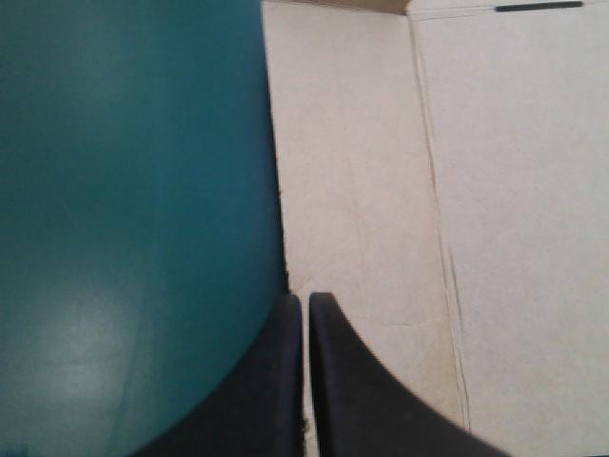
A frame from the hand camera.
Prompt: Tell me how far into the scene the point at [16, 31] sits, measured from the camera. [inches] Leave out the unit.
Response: 12.1

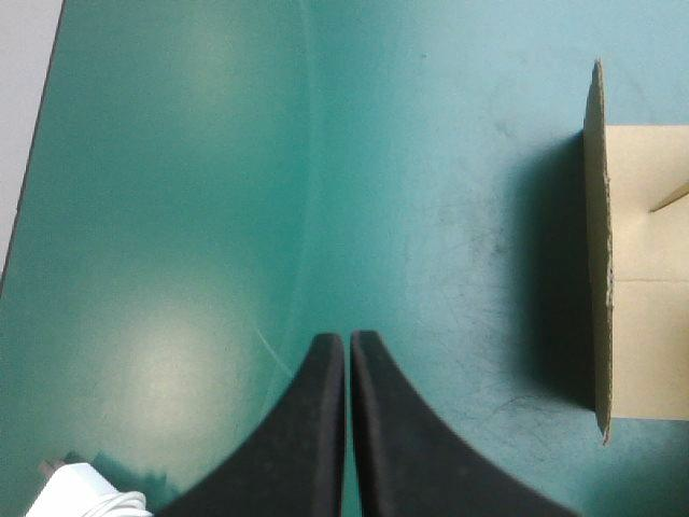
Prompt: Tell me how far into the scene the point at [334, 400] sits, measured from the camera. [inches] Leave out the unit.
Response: 3.5

